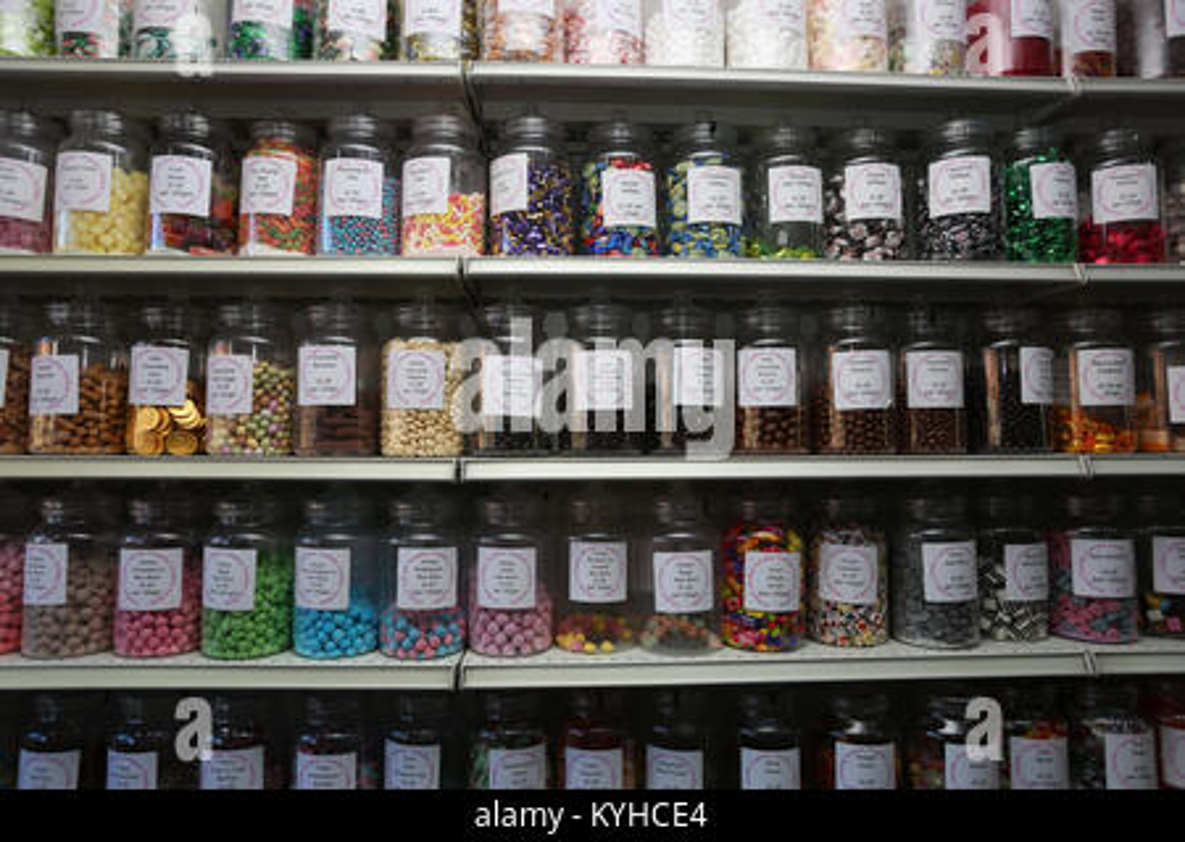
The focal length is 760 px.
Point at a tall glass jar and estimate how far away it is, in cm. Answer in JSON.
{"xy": [69, 580], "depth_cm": 118.7}
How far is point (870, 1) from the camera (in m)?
1.25
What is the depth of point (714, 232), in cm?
123.4
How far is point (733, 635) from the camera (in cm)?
123.4
